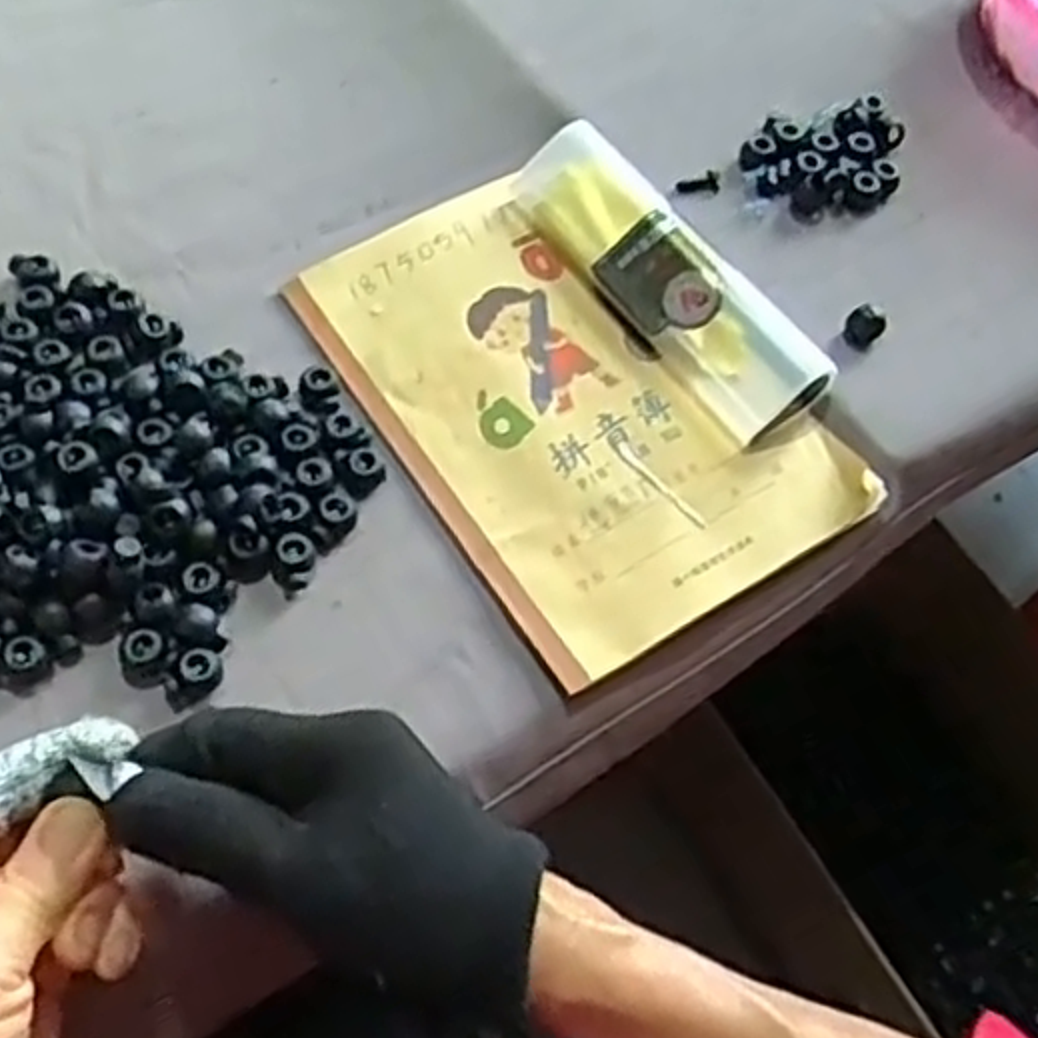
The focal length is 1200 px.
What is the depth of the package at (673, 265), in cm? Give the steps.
Edges: (536, 154), (798, 417)
Physical size ≈ 15.0 cm
Size in pixels = √((798 - 536)² + (417 - 154)²) = 371 px
Depth = focal length · physical size / size in pixels = 1200 · 15.0 / 371 = 48.5 cm
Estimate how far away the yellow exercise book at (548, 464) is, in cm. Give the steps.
Edges: (450, 198), (735, 599)
Physical size ≈ 18.9 cm
Size in pixels = √((735 - 450)² + (599 - 198)²) = 492 px
Depth = focal length · physical size / size in pixels = 1200 · 18.9 / 492 = 46.1 cm
